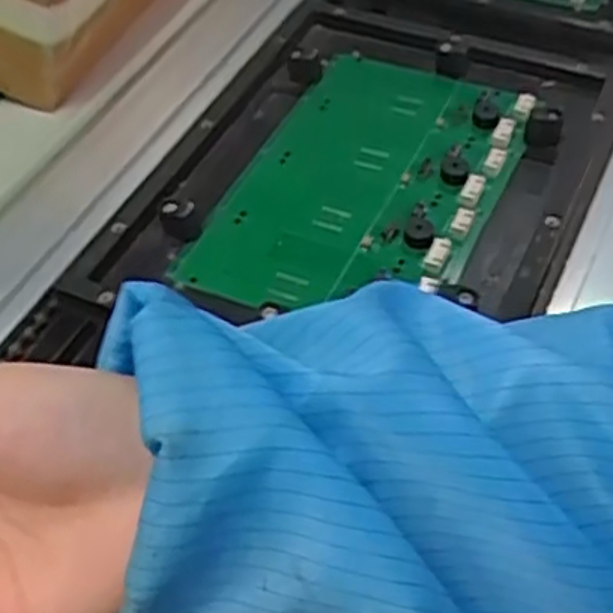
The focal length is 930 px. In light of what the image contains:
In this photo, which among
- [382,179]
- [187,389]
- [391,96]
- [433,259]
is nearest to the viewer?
[187,389]

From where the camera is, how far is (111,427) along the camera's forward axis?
0.239 meters

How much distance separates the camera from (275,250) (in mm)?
422

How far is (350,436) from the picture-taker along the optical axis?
0.246m

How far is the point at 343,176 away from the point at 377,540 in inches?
9.89

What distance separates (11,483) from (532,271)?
236 millimetres

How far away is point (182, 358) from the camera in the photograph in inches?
8.81

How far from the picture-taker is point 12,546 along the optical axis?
25.6cm

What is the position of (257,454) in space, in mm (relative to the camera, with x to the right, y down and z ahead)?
(-11, 35, 217)

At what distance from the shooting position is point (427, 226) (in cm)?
41.5

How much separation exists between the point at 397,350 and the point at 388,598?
6.6 cm

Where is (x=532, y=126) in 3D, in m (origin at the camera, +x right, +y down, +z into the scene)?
(0.115, -0.091, 0.470)

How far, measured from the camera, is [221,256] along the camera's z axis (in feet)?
1.369

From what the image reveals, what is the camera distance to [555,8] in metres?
0.572

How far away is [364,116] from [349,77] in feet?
0.140

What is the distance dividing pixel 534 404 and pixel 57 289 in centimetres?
22.4

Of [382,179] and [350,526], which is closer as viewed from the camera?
[350,526]

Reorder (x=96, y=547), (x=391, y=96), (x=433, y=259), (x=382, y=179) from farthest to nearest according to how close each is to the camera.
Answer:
(x=391, y=96), (x=382, y=179), (x=433, y=259), (x=96, y=547)

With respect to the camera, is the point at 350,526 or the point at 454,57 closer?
the point at 350,526

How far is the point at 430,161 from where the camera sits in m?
0.460

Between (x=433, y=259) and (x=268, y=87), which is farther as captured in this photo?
(x=268, y=87)

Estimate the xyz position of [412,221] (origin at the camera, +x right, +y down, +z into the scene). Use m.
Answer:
(0.048, -0.038, 0.419)

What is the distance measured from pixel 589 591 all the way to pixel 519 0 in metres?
0.411
